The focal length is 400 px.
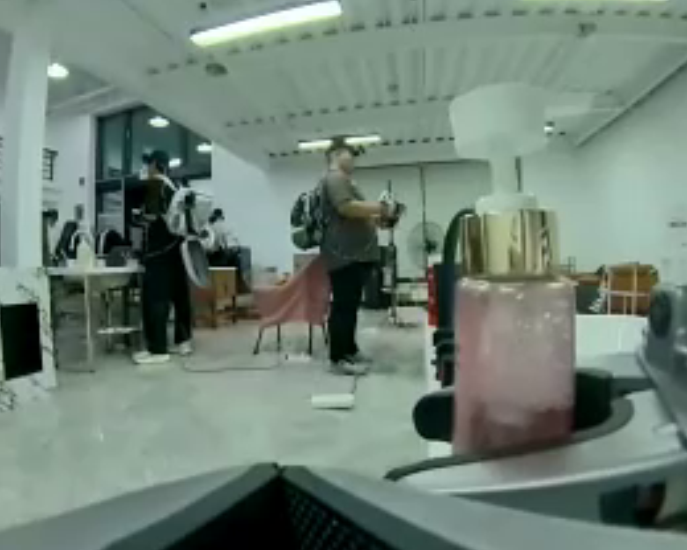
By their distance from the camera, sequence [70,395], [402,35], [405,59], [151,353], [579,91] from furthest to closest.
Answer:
1. [579,91]
2. [405,59]
3. [402,35]
4. [151,353]
5. [70,395]

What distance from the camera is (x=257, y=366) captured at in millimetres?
2927

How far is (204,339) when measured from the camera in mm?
3737

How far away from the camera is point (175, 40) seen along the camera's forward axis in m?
3.059

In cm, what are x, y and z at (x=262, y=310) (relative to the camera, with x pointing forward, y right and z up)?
(325.1, -66.3, -30.0)

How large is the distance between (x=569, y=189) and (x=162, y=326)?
16.309 feet

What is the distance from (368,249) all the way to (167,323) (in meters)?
1.839

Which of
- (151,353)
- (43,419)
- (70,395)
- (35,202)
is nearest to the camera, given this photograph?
(43,419)

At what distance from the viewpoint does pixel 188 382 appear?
2439mm

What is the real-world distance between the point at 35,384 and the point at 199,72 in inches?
130.32

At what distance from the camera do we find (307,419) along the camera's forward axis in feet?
6.422

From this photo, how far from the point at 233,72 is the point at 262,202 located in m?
1.613

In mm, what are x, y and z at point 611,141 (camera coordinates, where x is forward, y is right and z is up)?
(4562, 3420, 1638)

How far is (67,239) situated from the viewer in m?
2.859

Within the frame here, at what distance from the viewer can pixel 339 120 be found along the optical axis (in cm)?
451.9

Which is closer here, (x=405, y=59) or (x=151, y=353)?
(x=151, y=353)

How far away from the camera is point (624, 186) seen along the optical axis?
14.441 ft

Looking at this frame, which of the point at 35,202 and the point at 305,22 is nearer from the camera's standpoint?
the point at 35,202

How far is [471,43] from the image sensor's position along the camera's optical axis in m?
3.407

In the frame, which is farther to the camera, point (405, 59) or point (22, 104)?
point (405, 59)

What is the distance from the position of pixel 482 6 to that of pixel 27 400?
4.345m

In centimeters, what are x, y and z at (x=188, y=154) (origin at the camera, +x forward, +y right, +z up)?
(472.4, -195.1, 156.0)

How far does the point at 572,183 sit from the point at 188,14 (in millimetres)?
4759
